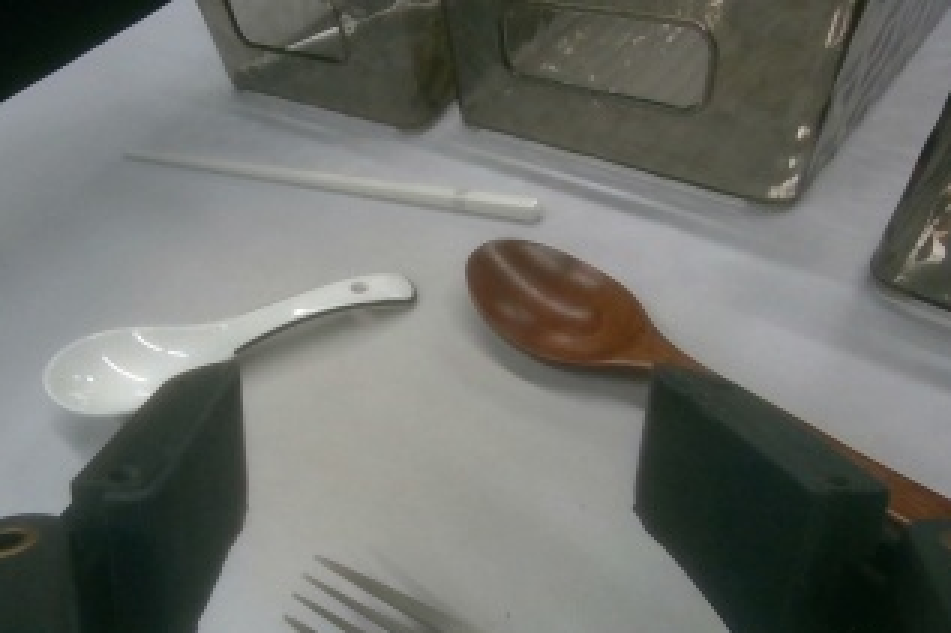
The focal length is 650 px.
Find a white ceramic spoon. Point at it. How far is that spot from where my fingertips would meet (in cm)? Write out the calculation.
Where the fingertips would meet: pixel (434, 398), depth ≈ 11.2 cm
White ceramic spoon: pixel (202, 343), depth ≈ 23.8 cm
Ahead = object depth - fingertip depth = 23.8 - 11.2 = 12.6 cm
Right of the fingertips ≈ -7.5 cm
Down from the fingertips ≈ -1.3 cm
Straight-line distance = √(ahead² + right² + down²) = √(12.6² + (-7.5)² + (-1.3)²) = 14.7 cm
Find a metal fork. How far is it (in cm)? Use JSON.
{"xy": [394, 631], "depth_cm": 16.7}
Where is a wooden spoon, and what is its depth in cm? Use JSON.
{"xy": [565, 310], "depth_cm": 20.1}
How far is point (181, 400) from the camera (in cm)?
8.6
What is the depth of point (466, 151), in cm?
29.5
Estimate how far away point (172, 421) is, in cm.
8.1
